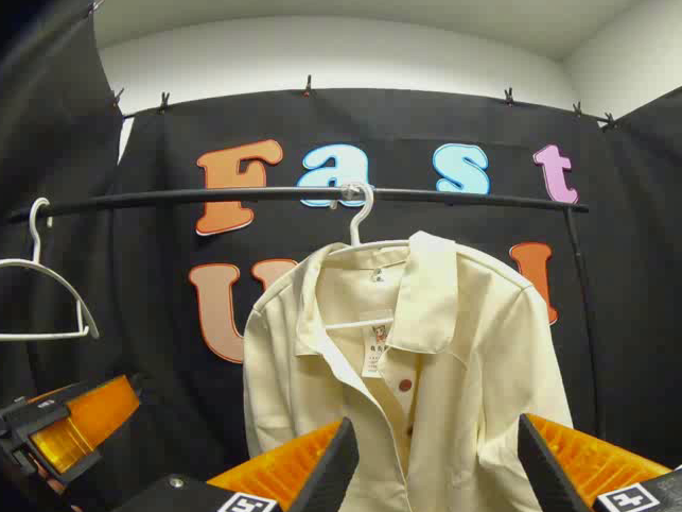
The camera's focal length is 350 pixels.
Note to self: check how much farther the spot at pixel (349, 134) is from the camera than the spot at pixel (471, 351). Tell me briefly.

Roughly 0.802 meters farther from the camera.

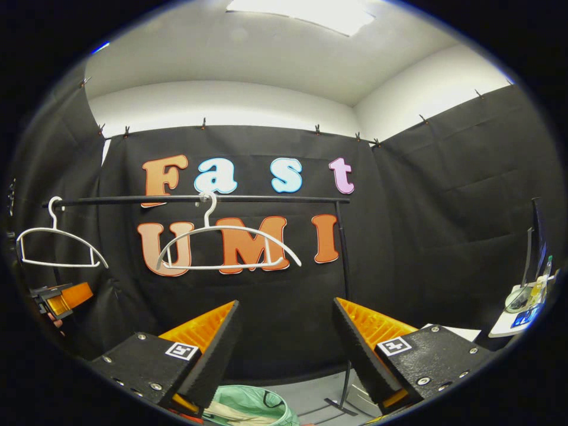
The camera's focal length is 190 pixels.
Note to self: check how much farther the spot at pixel (374, 97) is from the camera than the spot at pixel (273, 329). Tell me briefly.

Roughly 0.892 meters farther from the camera.

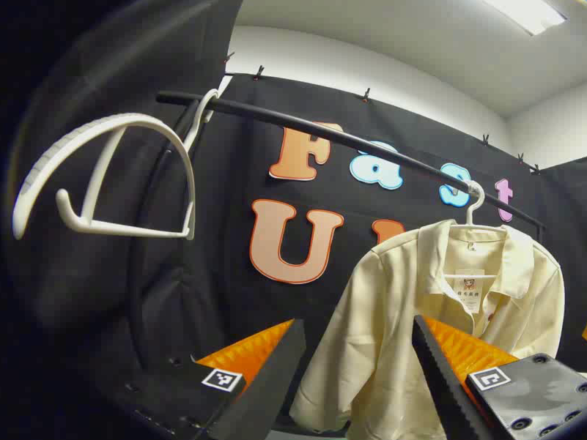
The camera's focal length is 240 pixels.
Note to self: check how much farther the spot at pixel (261, 187) is from the camera than the spot at pixel (492, 240). Tell me briefly.

Roughly 0.602 meters farther from the camera.

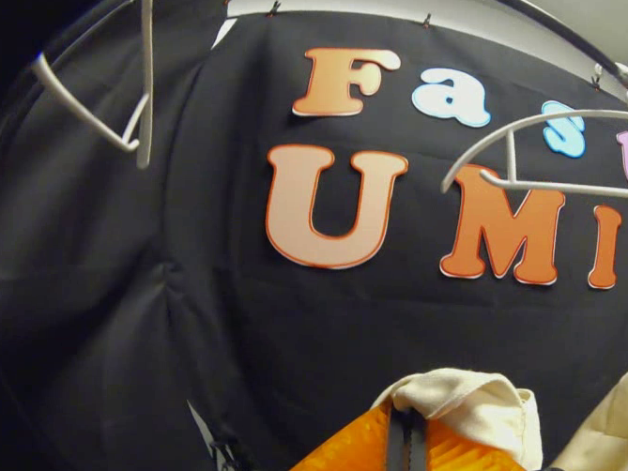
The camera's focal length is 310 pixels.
Note to self: check how much farther the spot at pixel (356, 55) is from the camera than the spot at pixel (329, 387). Tell me briefly.

Roughly 0.112 meters farther from the camera.

